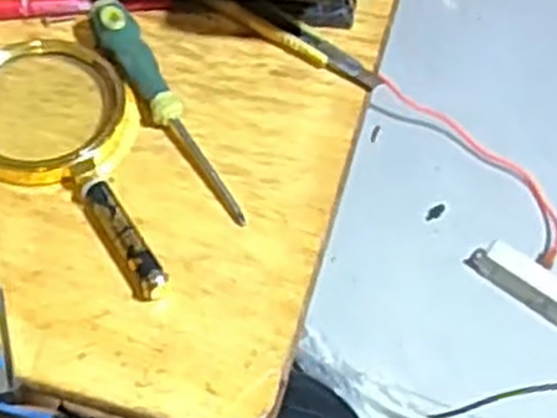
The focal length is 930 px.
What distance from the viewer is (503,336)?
1030 millimetres

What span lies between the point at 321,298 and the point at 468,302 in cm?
16.5

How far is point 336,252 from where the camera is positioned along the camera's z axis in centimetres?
110.2

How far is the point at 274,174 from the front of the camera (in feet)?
1.591

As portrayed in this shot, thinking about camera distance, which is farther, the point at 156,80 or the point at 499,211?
the point at 499,211

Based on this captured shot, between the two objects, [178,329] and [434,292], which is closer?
[178,329]

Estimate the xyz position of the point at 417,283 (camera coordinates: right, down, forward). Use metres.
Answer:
(0.159, 0.085, 1.065)

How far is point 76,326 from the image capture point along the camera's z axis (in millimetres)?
440

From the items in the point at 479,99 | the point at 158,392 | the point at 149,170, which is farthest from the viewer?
the point at 479,99

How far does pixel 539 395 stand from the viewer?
3.297ft

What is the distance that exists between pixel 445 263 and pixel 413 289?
0.164 ft

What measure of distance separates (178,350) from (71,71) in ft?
0.586

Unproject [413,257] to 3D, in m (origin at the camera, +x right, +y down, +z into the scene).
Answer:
(0.157, 0.056, 1.085)

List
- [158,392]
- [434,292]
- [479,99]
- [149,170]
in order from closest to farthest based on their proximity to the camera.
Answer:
[158,392] < [149,170] < [434,292] < [479,99]

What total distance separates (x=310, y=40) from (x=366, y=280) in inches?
23.18

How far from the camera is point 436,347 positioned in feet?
3.333

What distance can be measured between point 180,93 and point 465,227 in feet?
2.128

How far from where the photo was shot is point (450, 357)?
1.008m

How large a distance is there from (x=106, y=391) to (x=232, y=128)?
6.21 inches

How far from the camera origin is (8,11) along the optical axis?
528 millimetres

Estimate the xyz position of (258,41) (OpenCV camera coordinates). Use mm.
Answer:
(-12, -97, 540)

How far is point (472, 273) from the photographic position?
1066mm

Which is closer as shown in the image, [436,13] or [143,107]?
[143,107]
